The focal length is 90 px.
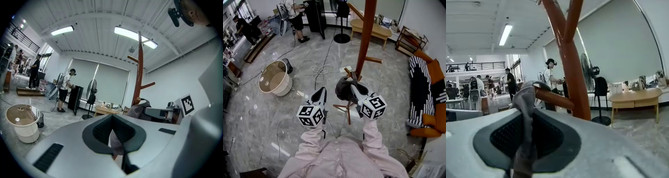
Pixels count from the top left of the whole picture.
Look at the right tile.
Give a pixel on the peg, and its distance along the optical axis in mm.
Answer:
[558, 100], 144 mm

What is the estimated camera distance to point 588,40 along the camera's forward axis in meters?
2.238

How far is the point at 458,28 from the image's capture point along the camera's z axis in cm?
94.0

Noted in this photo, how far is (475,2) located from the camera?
2.003ft

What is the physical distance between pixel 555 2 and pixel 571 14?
75 millimetres

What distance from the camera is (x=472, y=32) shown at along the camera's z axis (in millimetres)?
1371

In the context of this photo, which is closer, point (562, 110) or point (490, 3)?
point (490, 3)

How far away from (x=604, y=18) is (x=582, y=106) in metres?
2.642

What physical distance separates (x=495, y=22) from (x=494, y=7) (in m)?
0.428

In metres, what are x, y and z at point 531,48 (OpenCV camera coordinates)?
(-1.222, -2.001, 3.789)

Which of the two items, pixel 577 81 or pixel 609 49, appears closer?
pixel 577 81

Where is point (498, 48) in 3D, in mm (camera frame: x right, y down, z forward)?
(-2603, -1743, 2948)

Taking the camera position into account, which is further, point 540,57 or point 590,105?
point 540,57

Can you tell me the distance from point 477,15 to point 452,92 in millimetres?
3257

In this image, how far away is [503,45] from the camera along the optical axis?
2888 millimetres

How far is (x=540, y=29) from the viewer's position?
2.550 metres

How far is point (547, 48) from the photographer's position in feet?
11.124

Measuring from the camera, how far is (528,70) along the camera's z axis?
172.88 inches
